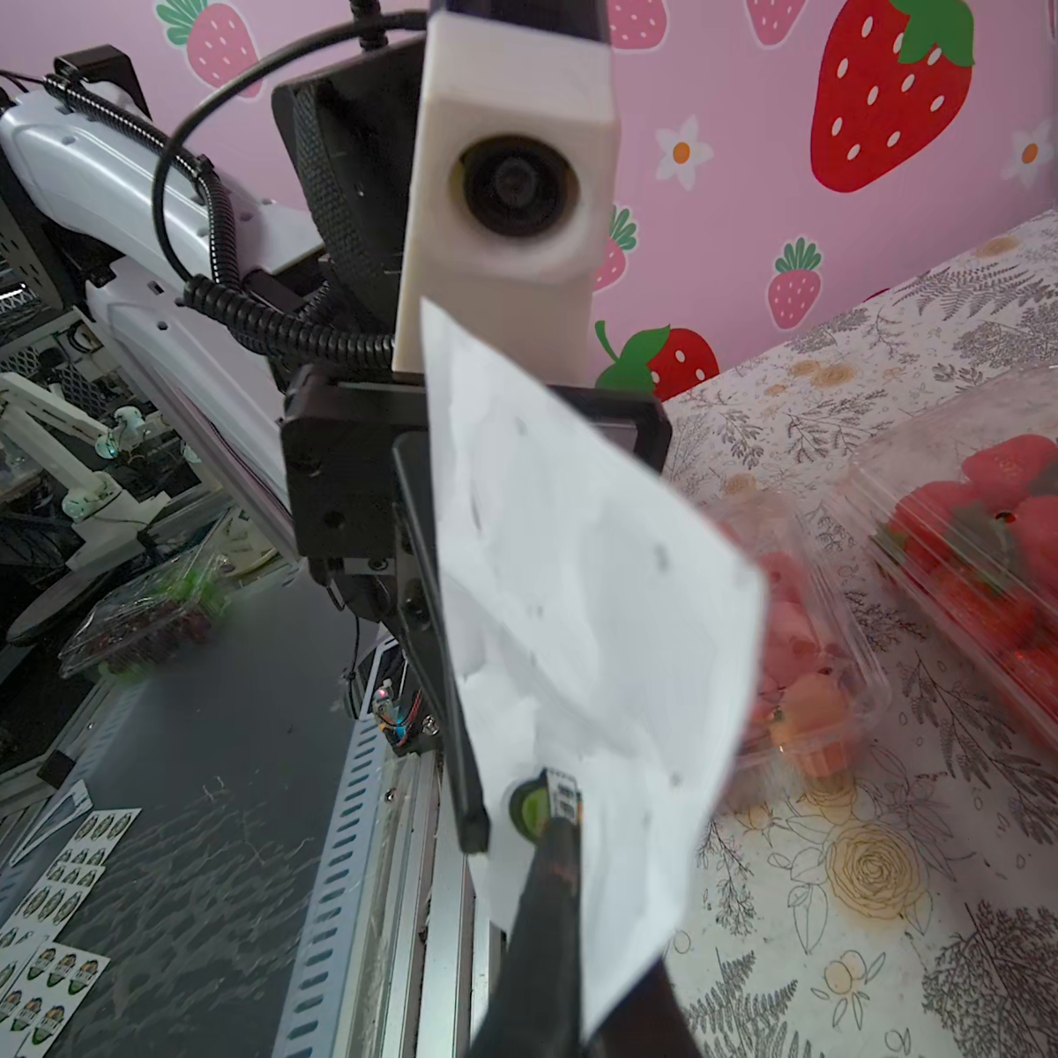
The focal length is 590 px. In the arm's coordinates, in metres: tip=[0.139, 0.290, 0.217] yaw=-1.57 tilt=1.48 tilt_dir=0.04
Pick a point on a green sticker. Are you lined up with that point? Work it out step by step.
Green sticker: pixel (537, 807)
Going straight down, the gripper lands: below the image
Gap right in the image ≈ -0.001 m
Gap up in the image ≈ -0.001 m
Image right, in the arm's axes = (cos(yaw), sin(yaw)) = (cos(-1.57), sin(-1.57)) = (0.001, -1.000)
Image up, in the arm's axes = (-sin(yaw), cos(yaw)) = (1.000, 0.001)
Move = gap right × image right + gap up × image up = -0.001 × (0.001, -1.000) + (-0.001) × (1.000, 0.001) = (-0.001, 0.001) m
Target = tip + move = (0.139, 0.290) + (-0.001, 0.001) = (0.138, 0.291) m
Distance to move = √((-0.001)² + 0.001²) = 0.001 m
Lined up (within 0.02 m)? 0.001 < 0.02, so yes
